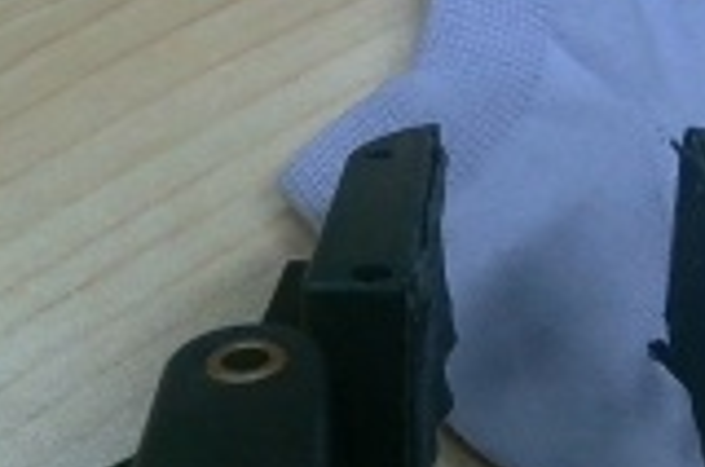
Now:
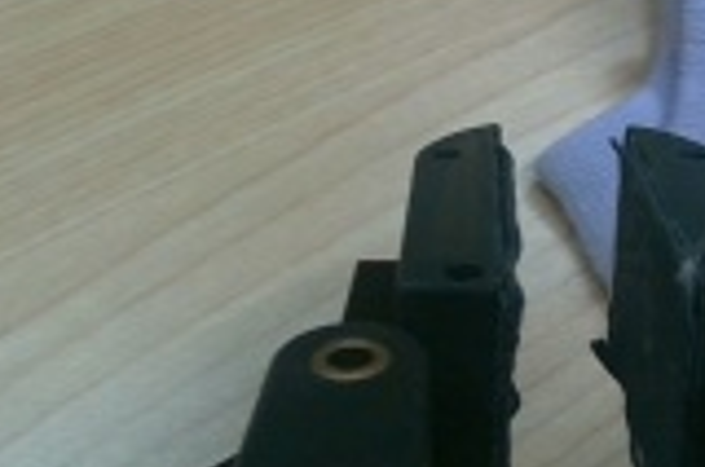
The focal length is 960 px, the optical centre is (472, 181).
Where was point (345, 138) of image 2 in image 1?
[51, 55]
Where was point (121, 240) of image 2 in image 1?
out of view
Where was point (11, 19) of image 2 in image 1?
out of view
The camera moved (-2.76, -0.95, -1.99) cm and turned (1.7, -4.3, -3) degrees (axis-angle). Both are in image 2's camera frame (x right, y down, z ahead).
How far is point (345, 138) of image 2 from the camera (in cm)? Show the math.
Match in image 1: (51, 55)
Lens distortion: small
Corrected for the turn = (51, 55) rotated by (-1.7, 4.3, 3) degrees = (142, 68)
Disparity in x = 142 − 345 = -203 px
Pixels from centre = 142 − 472 = -330 px
Depth = (focal length × move right − pixels from centre × move ahead) ÷ disparity = (960 × (-2.76) − (-330) × (-1.99)) ÷ (-203) = (-2649.6 − 656.7) ÷ (-203) = -3306.3 ÷ (-203) = 16.3 cm
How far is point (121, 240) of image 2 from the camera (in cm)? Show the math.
Match in image 1: out of view, so can't triangulate
Estimated depth ≈ 14.8 cm
